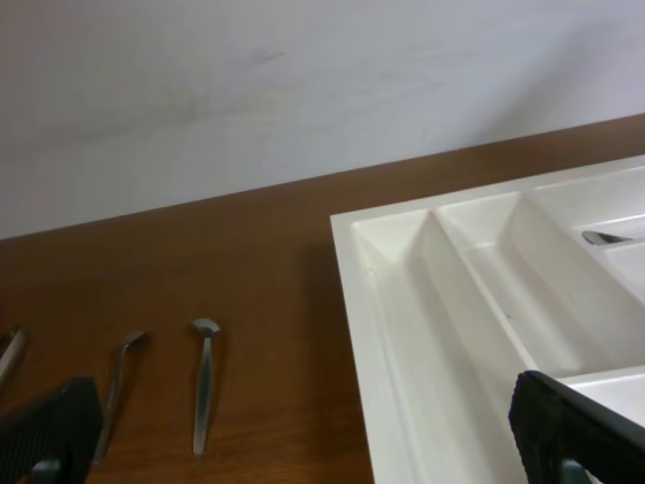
Input: Quick one: fingertip distance to the slim metal utensil located at (x=207, y=327)? Round it. Answer in a sentence.
Output: I estimate 31 cm.
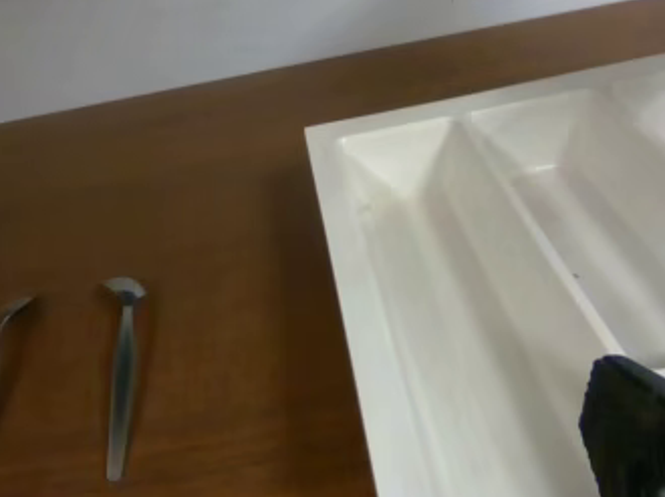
Input: Quick one: fingertip distance to the slim metal utensil located at (x=123, y=284)? Round it. Answer in a sentence.
Output: I estimate 32 cm.
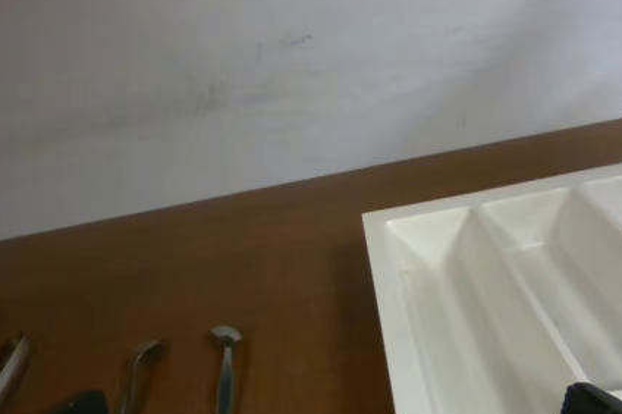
Input: Quick one: fingertip distance to the slim metal utensil located at (x=228, y=335)? Round it. Answer in a sentence.
Output: I estimate 31 cm.
